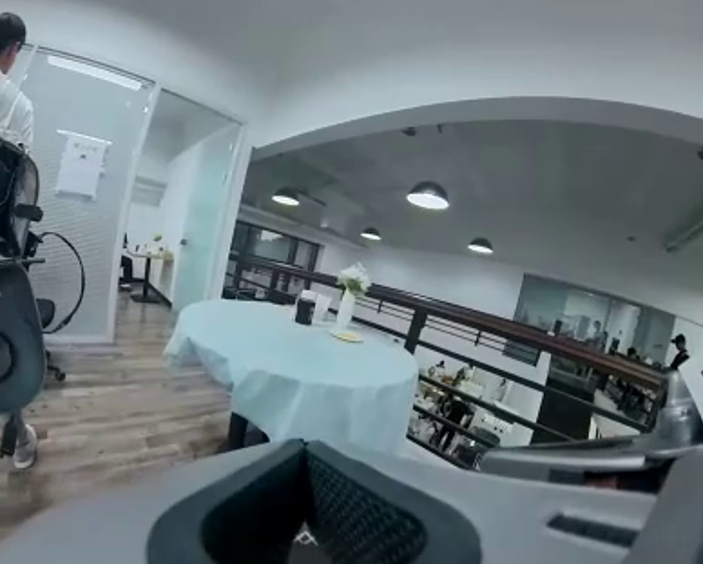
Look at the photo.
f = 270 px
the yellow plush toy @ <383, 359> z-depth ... not in view
